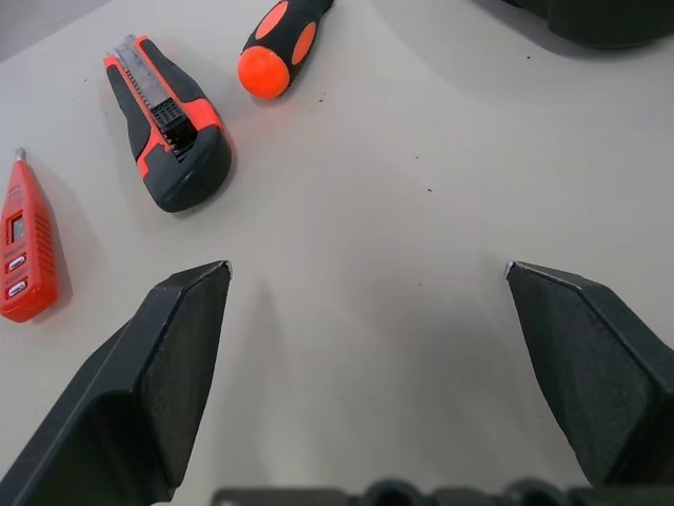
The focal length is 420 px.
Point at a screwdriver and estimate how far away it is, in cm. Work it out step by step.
Pixel: (275, 53)
Edges: (256, 29), (306, 54)
Size in the image = √((306 - 256)² + (54 - 29)²) = 56 px
True size ≈ 2.3 cm
Depth = focal length · true size / size in the image = 420 · 2.3 / 56 = 17.2 cm
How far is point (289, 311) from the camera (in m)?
0.122
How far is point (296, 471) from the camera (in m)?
0.099
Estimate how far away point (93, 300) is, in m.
0.147
